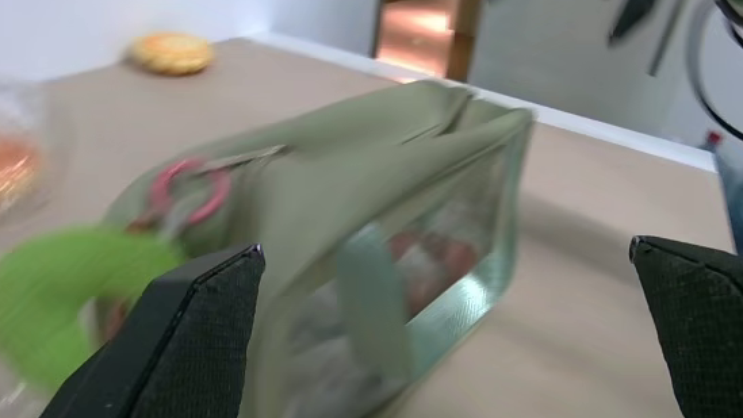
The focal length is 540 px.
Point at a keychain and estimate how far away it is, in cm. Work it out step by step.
Position in the image: (65, 299)
Opposite edges: (0, 353), (120, 230)
Size in the image = sqrt((120 - 0)^2 + (353 - 230)^2) = 172 px
True size: about 4.8 cm
Depth = focal length * true size / size in the image = 540 * 4.8 / 172 = 15.1 cm
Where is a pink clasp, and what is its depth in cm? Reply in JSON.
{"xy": [192, 177], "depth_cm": 17.4}
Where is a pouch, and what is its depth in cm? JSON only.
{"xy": [375, 217], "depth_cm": 19.5}
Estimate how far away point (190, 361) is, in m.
0.069
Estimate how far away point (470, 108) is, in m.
0.306
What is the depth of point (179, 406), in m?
0.066
